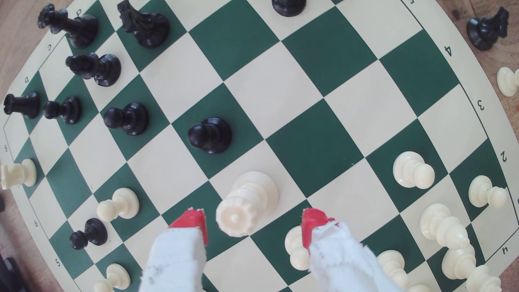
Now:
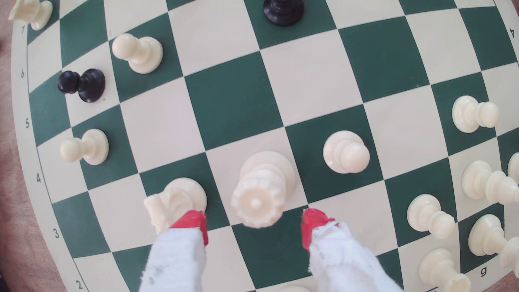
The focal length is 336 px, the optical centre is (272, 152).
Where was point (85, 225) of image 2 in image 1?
out of view
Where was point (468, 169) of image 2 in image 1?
[423, 216]
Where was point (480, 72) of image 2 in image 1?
[416, 119]
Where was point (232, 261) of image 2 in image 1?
out of view
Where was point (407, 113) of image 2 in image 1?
[348, 193]
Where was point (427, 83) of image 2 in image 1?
[361, 157]
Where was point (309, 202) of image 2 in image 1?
[285, 285]
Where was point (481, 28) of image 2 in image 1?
[409, 69]
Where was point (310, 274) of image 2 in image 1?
out of view
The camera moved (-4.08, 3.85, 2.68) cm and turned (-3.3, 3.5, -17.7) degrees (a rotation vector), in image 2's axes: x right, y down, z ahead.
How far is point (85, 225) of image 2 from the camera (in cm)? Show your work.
In image 1: out of view, so can't triangulate
Estimated depth ~ 15.6 cm
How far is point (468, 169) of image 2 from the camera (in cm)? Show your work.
In image 1: (423, 216)
Lens distortion: too large to triangulate
Estimated depth ~ 14.2 cm
